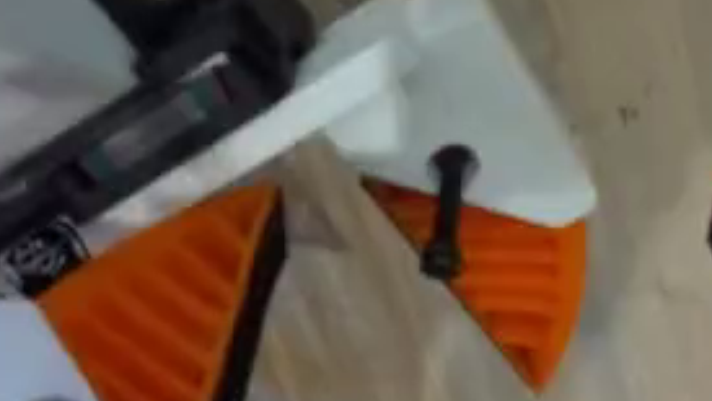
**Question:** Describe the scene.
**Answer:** A blurry close-up shows two orange, wedge-shaped gripper fingers over a pale brown surface. White and black parts sit at the upper left and centre, and a dark, bolt-like piece lies in front of the right finger.

**Question:** How much distance separates the camera from the black screw @ (449, 210)? Use cm.
**Answer:** It's roughly 20 cm from the lens.

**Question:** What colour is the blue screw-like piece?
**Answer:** Black

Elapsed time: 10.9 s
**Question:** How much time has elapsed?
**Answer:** 10.9 seconds have elapsed.

**Question:** Is the point at (141, 53) set back farther from the camera than the point at (552, 309)? (Y/N)
**Answer:** N

**Question:** From where the camera sits, does the point at (122, 347) lie nearer than the point at (441, 184)? (Y/N)
**Answer:** Y

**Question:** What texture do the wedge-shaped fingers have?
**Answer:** They have a row of raised ridges across them.

**Question:** Compare the depth of the point at (223, 125) and the point at (633, 373). Which is farther?
**Answer:** The point at (633, 373), it's more distant.

